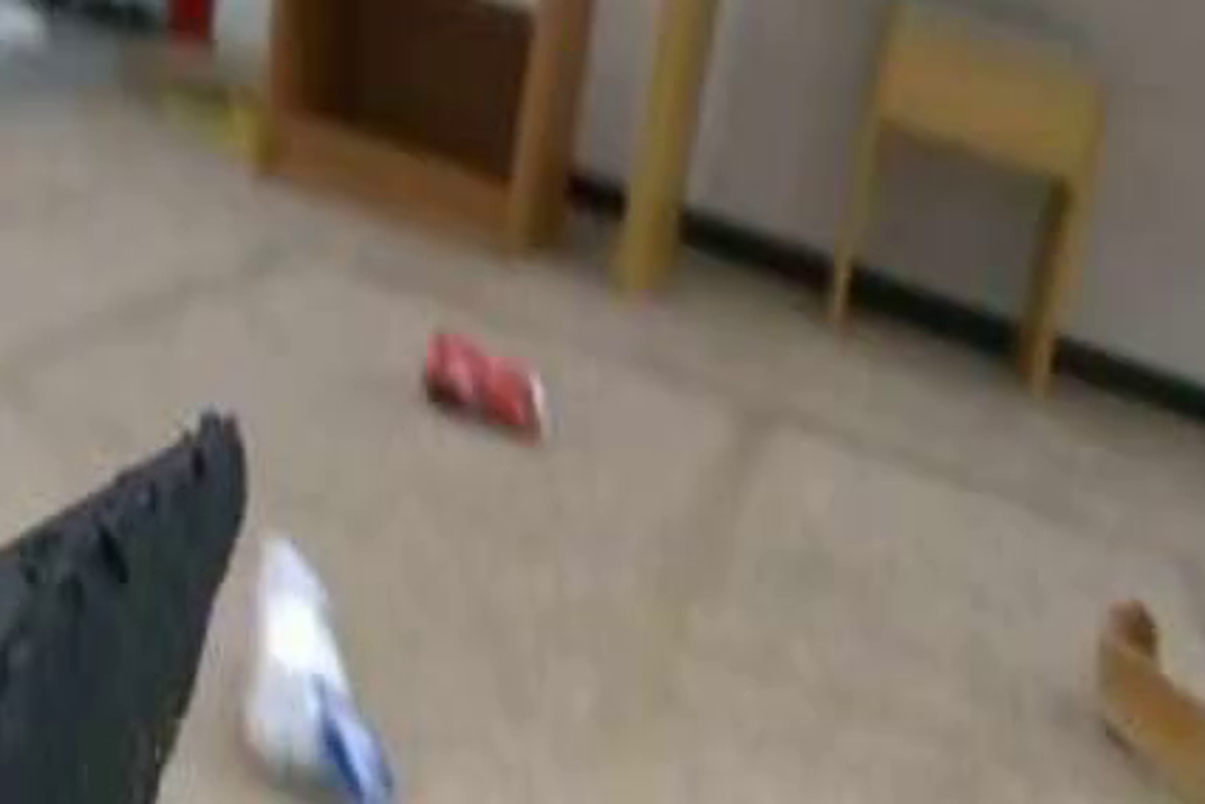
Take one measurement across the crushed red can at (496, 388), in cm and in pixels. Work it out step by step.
Real span ≈ 12.2 cm
Opposite edges: (426, 363), (543, 405)
Apparent span = √((543 - 426)² + (405 - 363)²) = 124 px
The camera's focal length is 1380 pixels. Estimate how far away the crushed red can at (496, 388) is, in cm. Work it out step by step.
Depth = focal length × real span / apparent span = 1380 × 12.2 / 124 = 135.8 cm
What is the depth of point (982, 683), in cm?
118.8
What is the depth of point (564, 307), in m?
1.860
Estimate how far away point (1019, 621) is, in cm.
133.4
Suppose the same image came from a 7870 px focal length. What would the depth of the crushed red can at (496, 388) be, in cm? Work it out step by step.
Depth = focal length × real span / apparent span = 7870 × 12.2 / 124 = 774.3 cm
